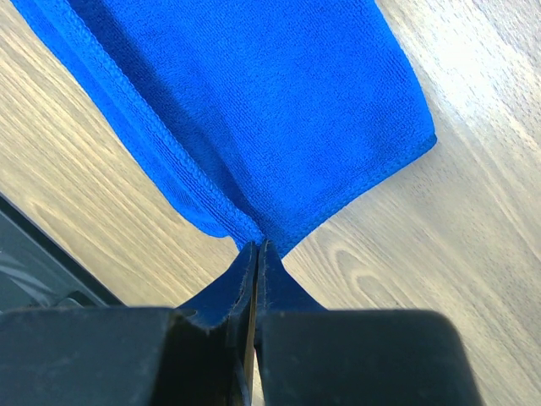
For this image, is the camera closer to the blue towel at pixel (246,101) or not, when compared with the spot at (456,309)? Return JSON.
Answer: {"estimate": true}
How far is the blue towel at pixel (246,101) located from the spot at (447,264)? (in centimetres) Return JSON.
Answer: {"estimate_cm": 14.9}
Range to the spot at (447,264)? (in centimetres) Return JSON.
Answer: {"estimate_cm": 19.8}
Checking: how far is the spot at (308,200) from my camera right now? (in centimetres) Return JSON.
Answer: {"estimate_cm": 16.6}
